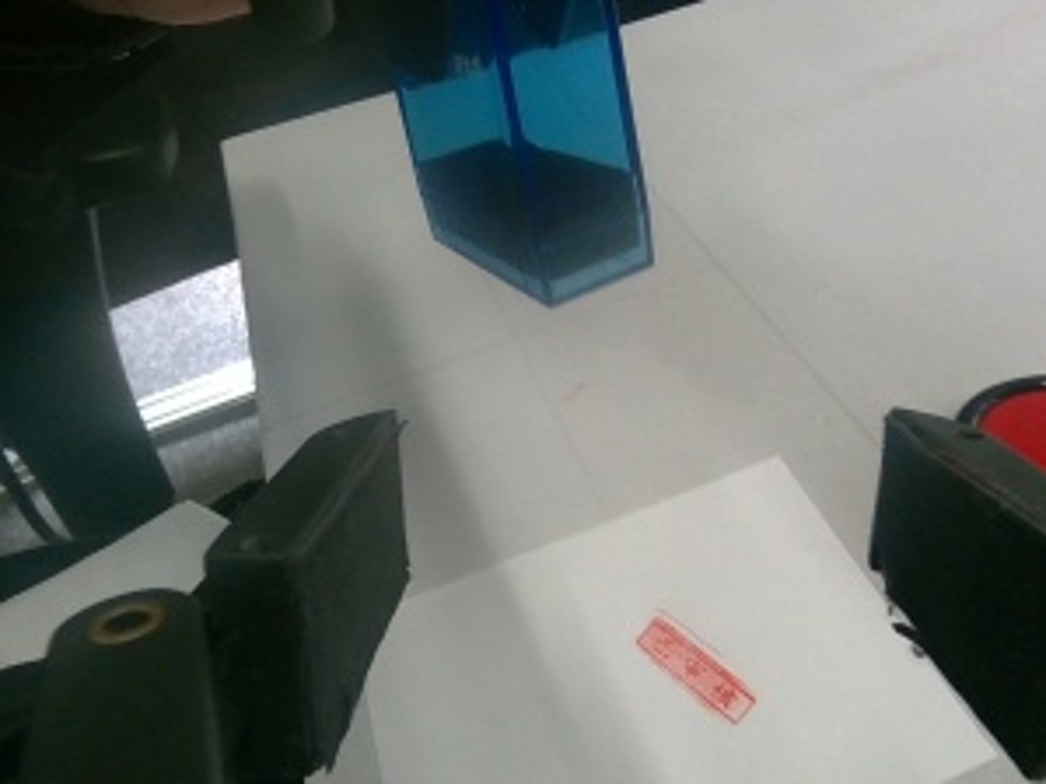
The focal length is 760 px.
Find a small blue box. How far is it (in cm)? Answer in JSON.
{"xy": [509, 64], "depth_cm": 11.0}
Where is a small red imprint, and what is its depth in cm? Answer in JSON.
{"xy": [673, 652], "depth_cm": 21.5}
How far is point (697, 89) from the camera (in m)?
0.421
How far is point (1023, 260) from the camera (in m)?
0.299
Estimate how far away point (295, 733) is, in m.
0.072
